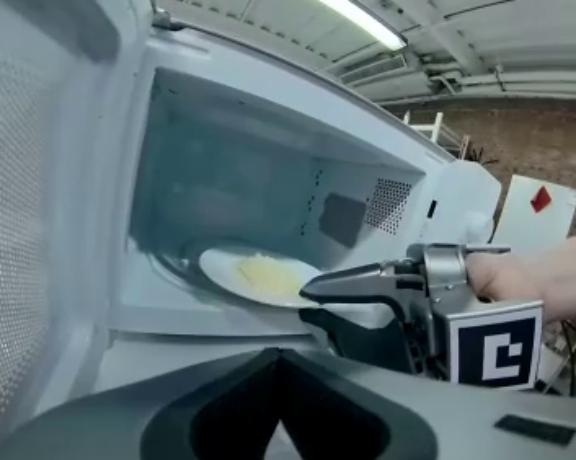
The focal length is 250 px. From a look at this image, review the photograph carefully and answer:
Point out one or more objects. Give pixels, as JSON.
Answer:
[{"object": "plate", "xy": [225, 268]}]

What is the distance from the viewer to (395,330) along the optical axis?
0.18 metres

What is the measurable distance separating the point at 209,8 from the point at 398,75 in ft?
8.15

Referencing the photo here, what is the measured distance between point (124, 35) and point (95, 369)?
0.19m

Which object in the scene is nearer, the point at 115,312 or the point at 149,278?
the point at 115,312

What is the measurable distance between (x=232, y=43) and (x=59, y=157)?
129 millimetres

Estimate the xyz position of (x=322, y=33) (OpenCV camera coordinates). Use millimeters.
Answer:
(450, -2414, 2558)

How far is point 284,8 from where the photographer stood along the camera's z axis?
221.3cm

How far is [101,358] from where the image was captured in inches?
5.33

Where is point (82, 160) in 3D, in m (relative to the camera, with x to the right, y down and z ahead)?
(-0.093, -0.032, 0.089)

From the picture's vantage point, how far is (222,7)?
232.2 cm

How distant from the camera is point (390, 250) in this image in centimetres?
29.2

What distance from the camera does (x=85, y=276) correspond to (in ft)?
0.36

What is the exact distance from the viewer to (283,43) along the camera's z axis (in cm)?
291.3

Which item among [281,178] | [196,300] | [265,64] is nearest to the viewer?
[265,64]

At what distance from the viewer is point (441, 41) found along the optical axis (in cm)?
175.7

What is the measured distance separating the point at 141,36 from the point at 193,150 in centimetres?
28.9
